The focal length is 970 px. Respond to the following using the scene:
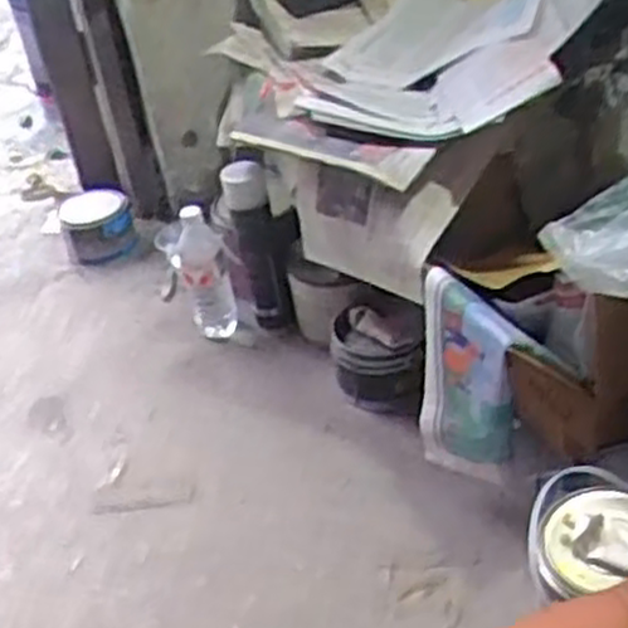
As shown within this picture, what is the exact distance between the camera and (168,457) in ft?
4.491

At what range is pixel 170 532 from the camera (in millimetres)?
1277

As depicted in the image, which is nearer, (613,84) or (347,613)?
(347,613)

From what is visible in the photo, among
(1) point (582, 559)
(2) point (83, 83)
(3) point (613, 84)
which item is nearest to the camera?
(1) point (582, 559)

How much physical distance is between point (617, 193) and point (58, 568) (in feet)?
2.718

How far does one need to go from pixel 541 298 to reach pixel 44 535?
727 mm

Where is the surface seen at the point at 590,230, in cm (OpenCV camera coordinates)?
(30.1, -9.0, 104.5)

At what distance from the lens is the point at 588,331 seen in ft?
3.583

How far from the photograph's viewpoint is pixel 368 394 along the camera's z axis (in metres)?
1.400

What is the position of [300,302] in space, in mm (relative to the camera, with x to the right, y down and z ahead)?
(-20, -17, 1466)

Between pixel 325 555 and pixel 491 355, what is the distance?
0.342 m

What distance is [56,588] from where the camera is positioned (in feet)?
4.033

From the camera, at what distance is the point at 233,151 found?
1.531m

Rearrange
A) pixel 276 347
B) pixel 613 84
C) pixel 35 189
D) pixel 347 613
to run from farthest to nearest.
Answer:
pixel 35 189 → pixel 276 347 → pixel 613 84 → pixel 347 613

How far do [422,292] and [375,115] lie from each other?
280 millimetres

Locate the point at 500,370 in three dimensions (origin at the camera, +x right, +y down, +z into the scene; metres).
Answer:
(0.204, 0.062, 1.057)

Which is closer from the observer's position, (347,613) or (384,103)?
(347,613)

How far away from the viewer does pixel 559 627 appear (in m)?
0.366

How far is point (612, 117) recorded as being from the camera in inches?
54.81

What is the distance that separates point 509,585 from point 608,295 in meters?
0.356

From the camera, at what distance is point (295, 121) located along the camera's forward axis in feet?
4.213

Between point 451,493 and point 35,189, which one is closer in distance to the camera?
point 451,493

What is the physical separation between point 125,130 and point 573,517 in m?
1.116
